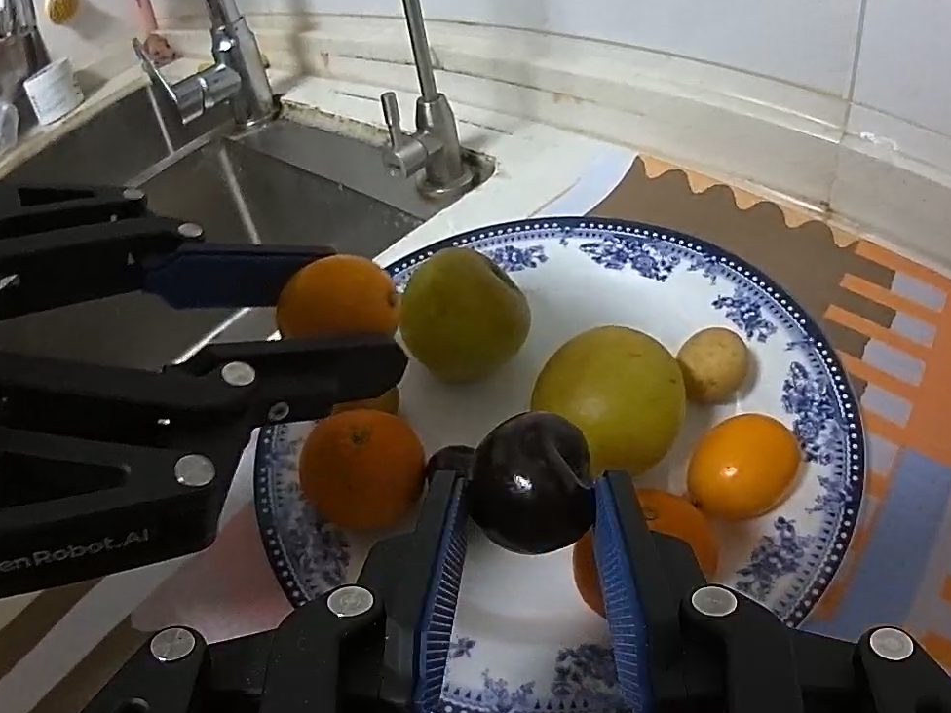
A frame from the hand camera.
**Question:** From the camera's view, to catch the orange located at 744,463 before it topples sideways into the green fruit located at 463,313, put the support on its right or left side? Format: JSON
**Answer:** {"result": "left"}

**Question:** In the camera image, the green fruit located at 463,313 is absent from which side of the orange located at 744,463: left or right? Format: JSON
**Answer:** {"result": "right"}

